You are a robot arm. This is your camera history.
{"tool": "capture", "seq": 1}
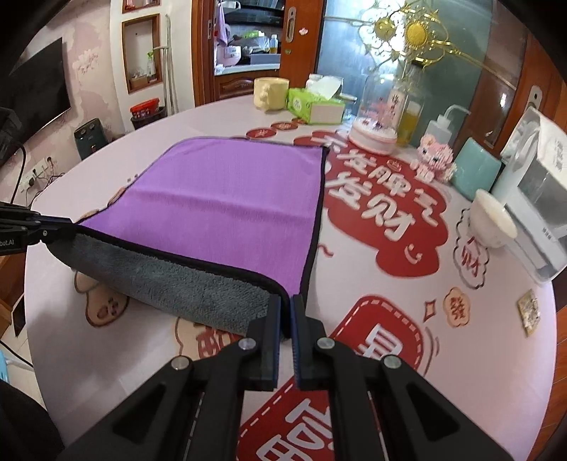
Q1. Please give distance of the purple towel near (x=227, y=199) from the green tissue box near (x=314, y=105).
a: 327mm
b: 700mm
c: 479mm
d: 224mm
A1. a: 327mm

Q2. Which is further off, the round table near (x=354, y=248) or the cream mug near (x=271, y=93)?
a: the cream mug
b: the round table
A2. a: the cream mug

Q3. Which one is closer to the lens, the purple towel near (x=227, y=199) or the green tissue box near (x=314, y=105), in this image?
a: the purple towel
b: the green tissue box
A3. a: the purple towel

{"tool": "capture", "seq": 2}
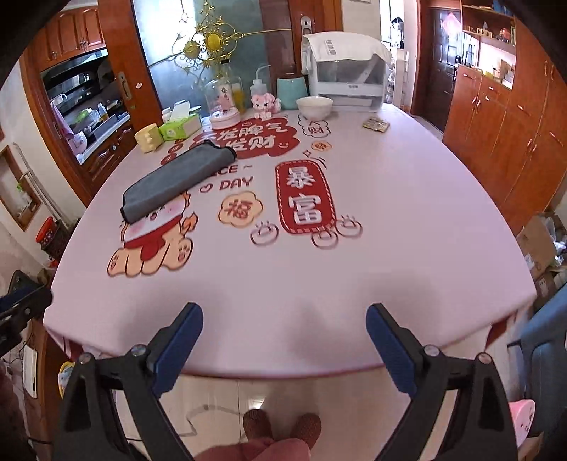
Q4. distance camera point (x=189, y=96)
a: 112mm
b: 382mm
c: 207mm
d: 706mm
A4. d: 706mm

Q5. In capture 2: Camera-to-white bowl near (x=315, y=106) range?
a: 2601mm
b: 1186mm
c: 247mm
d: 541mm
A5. d: 541mm

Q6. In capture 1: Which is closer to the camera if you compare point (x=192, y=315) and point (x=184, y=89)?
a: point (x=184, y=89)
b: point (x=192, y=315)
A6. b: point (x=192, y=315)

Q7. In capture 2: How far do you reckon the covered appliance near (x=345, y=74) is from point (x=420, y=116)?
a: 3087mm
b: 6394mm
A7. a: 3087mm

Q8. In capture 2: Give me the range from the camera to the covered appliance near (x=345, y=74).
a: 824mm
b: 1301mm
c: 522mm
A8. c: 522mm

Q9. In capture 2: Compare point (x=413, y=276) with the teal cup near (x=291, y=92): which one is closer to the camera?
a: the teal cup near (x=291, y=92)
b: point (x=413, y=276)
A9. b: point (x=413, y=276)

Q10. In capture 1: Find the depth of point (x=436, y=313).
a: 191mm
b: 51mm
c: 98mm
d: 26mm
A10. a: 191mm

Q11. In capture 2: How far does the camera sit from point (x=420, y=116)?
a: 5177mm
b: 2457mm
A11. b: 2457mm

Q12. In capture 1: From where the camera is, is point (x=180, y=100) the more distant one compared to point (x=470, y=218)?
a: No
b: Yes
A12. b: Yes

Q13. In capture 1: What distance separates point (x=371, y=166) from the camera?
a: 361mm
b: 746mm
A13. a: 361mm

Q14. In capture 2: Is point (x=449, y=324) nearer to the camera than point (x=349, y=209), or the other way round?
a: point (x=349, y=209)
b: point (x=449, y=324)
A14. b: point (x=449, y=324)

